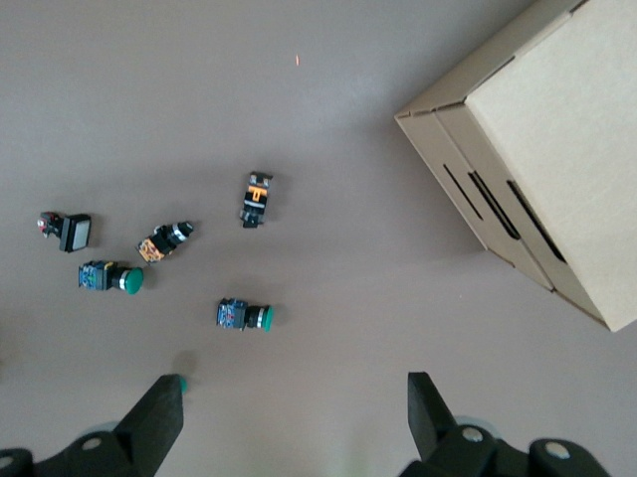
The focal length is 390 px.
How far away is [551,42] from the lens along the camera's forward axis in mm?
267

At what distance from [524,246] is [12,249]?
0.674m

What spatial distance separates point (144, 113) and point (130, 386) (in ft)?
1.390

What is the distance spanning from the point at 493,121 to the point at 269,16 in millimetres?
340

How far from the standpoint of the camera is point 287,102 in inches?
20.05

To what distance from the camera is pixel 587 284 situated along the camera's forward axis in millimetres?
315

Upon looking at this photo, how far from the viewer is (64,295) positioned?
1.876ft

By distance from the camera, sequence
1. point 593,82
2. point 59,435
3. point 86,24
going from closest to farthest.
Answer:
1. point 593,82
2. point 86,24
3. point 59,435

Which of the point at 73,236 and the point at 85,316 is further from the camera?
the point at 85,316

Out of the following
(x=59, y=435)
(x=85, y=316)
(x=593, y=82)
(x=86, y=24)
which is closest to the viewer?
(x=593, y=82)

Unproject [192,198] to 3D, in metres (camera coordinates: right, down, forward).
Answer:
(-0.180, -0.059, 0.539)

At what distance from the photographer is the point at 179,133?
51.6cm

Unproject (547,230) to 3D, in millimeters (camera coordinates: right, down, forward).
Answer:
(180, -8, 303)

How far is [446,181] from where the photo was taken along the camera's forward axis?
50.8 cm

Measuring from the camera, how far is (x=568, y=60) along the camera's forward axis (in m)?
0.270

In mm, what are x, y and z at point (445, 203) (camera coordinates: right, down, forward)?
(178, -53, 551)

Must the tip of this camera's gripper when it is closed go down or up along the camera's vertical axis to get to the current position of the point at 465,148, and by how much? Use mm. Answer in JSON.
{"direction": "up", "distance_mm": 142}

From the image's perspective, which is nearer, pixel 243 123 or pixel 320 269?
pixel 243 123

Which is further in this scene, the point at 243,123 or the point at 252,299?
the point at 252,299

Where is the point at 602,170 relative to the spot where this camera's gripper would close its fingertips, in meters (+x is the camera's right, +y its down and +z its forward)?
(0.225, -0.113, 0.126)

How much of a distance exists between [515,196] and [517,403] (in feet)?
1.586

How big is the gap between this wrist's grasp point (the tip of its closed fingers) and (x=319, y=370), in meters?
0.477

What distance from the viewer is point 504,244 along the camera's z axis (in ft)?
1.517

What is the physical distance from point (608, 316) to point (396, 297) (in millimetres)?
295

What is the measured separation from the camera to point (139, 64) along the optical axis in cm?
49.2

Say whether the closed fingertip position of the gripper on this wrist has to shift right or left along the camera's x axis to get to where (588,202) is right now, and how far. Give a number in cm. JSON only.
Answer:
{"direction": "right", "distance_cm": 21.9}

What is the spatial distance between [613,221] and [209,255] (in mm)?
474
